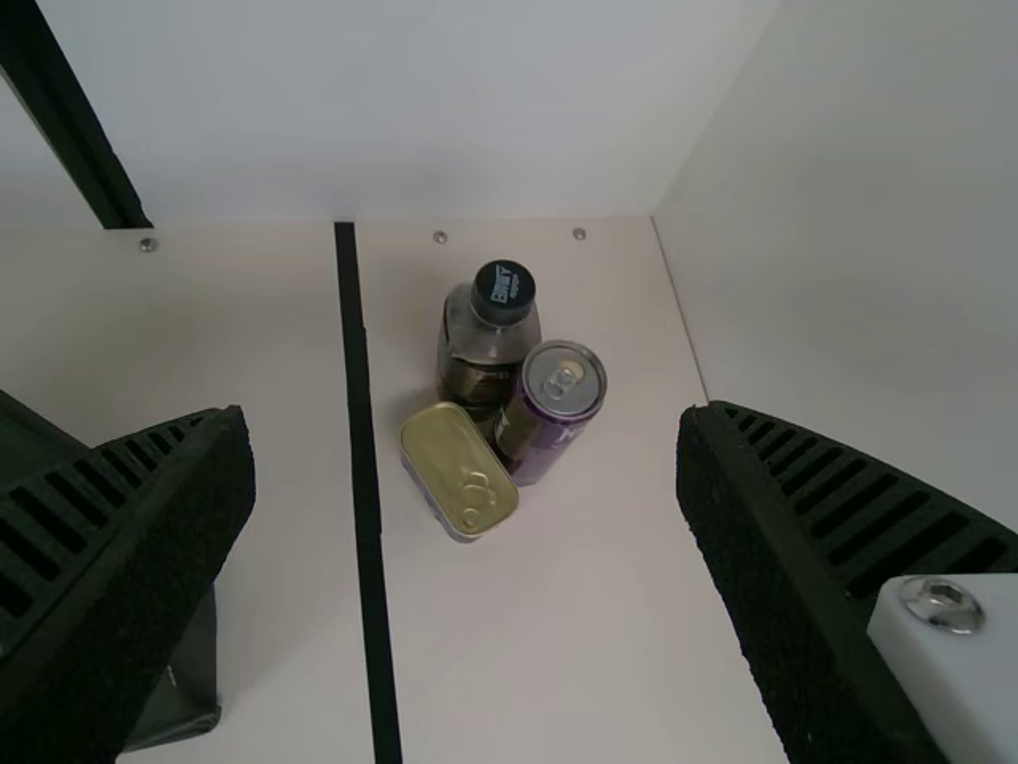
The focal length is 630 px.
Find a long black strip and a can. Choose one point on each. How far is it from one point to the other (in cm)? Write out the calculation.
Long black strip: pixel (355, 338), depth ≈ 54.0 cm
Can: pixel (563, 381), depth ≈ 38.8 cm
Offset in the image plane ≈ 17.1 cm
Depth offset = 54.0 - 38.8 = 15.2 cm
Total distance = √(offset in the image plane² + depth offset²) = √(17.1² + 15.2²) = 22.9 cm
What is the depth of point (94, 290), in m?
0.514
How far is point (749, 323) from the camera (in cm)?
51.6
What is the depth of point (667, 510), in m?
0.526
